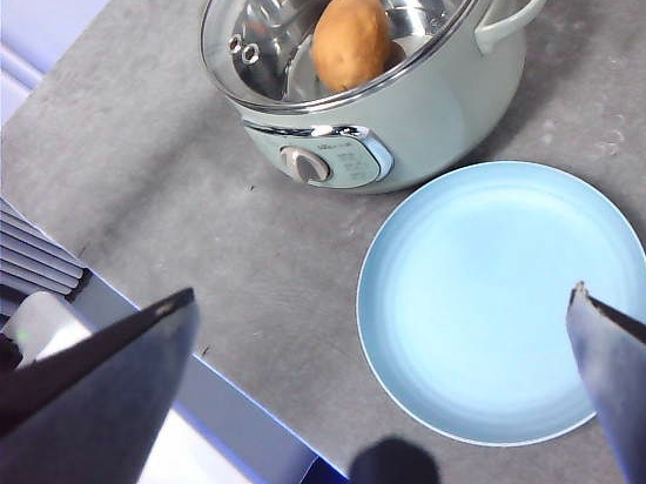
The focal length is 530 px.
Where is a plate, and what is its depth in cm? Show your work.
Position in the image: (506, 296)
Edge pixels: (422, 422), (578, 178)
Size in the image = sqrt((578 - 422)^2 + (422 - 178)^2) = 290 px
Physical size ≈ 19.9 cm
Distance = focal length * physical size / size in the image = 530 * 19.9 / 290 = 36.4 cm
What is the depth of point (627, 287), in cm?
34.6
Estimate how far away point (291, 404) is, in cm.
40.4
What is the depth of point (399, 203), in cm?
45.2
